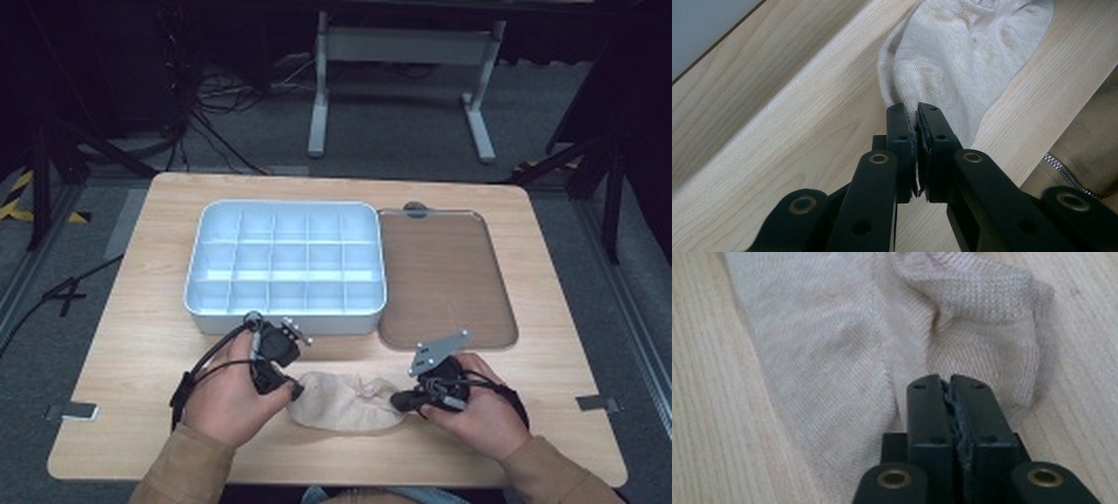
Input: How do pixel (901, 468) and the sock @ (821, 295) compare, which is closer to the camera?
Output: pixel (901, 468)
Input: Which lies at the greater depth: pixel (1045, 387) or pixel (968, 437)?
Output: pixel (1045, 387)
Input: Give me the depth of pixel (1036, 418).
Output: 11.3 centimetres
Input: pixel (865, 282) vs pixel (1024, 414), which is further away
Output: pixel (865, 282)
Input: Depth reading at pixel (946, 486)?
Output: 6.4 centimetres
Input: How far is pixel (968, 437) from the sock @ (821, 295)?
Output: 8.6 centimetres
